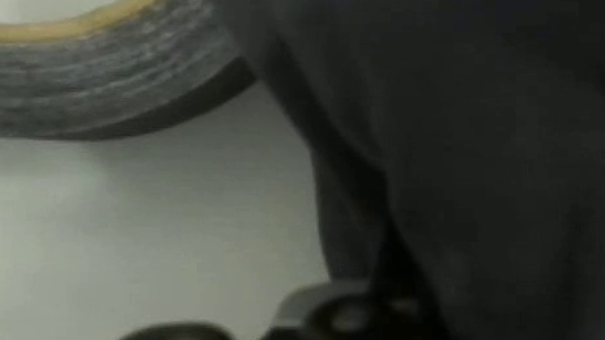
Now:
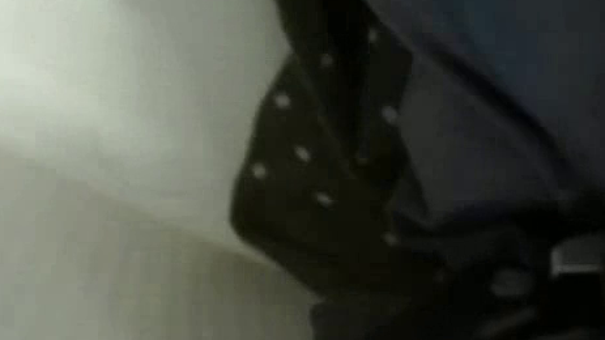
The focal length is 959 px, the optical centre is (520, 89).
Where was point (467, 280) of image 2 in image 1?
on the gripper
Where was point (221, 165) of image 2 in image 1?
out of view
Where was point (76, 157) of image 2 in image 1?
out of view
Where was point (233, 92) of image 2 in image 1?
out of view
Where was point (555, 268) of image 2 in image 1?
on the gripper
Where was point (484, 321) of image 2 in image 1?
on the gripper
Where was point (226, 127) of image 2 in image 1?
out of view
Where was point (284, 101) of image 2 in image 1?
out of view
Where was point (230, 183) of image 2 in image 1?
out of view
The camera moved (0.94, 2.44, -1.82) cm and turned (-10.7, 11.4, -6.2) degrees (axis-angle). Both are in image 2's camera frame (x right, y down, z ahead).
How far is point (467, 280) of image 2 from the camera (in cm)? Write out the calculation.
Match in image 1: it moves with the camera, so can't triangulate
Depth ≈ 12.1 cm
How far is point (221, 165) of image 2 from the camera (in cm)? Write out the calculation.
Match in image 1: out of view, so can't triangulate
Depth ≈ 26.4 cm
